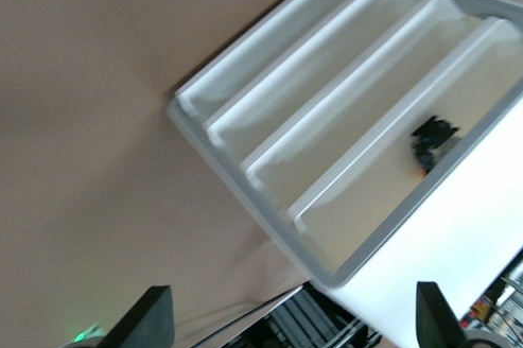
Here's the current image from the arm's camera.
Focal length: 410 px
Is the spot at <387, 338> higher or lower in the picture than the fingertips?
The spot at <387, 338> is lower in the picture.
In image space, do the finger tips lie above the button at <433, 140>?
No.
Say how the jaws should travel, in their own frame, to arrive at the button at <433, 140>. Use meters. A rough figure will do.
The gripper should go 0.11 m right, 0.04 m up and 0.20 m forward.
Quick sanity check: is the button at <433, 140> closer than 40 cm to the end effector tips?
Yes.
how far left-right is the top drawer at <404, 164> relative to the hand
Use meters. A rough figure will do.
0.08 m right or so.
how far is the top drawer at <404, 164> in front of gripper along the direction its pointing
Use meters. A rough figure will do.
0.21 m forward.
